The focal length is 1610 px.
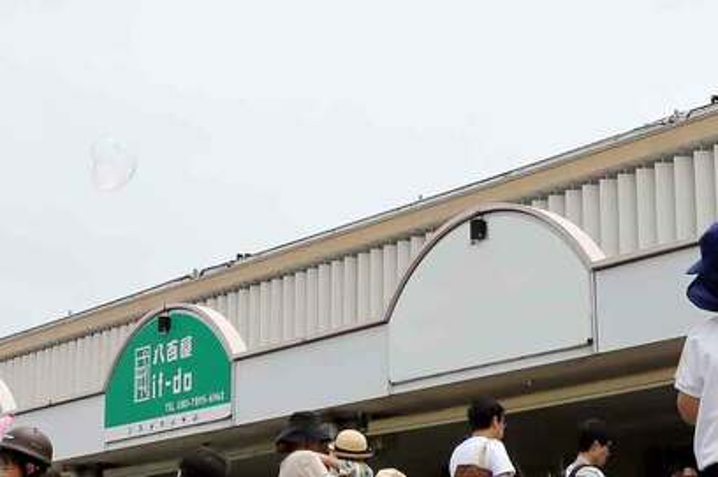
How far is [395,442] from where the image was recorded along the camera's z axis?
50.3 feet

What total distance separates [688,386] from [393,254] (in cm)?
1049

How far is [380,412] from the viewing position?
14.4 m

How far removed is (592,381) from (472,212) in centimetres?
167

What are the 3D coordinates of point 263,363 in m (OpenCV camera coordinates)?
(-0.89, 1.16, 14.91)

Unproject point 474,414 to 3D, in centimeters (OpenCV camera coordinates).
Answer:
(66, 101, 926)

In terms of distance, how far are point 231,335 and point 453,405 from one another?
266 cm

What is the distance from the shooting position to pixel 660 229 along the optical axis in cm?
1301

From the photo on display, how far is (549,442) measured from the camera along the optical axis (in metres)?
16.0

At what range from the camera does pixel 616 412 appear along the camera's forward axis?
14.8m

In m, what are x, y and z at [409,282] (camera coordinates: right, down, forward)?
(0.42, 0.37, 13.46)

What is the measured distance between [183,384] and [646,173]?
526 cm

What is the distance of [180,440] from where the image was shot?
16.1 metres

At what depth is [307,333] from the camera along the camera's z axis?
54.1 feet

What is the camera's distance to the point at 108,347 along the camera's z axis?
19186 millimetres

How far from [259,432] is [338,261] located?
1950 mm

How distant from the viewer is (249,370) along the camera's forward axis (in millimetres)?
15095

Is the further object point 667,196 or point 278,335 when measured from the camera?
point 278,335

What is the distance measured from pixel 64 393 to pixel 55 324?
1.00 meters
